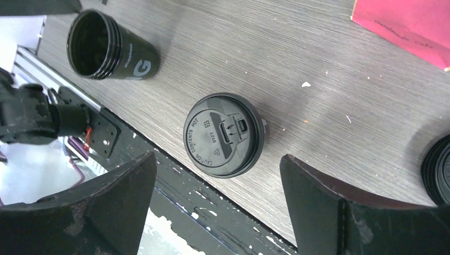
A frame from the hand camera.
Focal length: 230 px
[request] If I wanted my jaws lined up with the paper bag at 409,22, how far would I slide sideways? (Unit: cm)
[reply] Right by 16.2 cm
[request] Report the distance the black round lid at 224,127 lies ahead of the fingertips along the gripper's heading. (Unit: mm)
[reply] 65 mm
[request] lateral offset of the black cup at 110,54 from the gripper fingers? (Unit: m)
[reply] Left by 0.139 m
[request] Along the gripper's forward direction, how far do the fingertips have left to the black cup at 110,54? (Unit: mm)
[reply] 178 mm
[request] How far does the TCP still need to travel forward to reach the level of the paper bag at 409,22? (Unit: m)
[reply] 0.110 m
